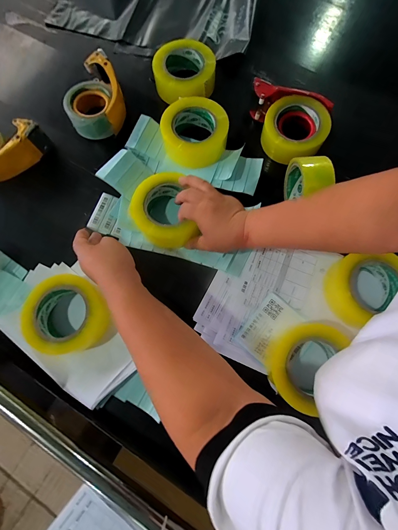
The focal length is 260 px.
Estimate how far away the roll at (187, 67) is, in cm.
55.4
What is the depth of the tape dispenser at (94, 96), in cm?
53.3
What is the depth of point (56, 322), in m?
0.40
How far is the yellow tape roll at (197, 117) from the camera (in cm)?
51.8
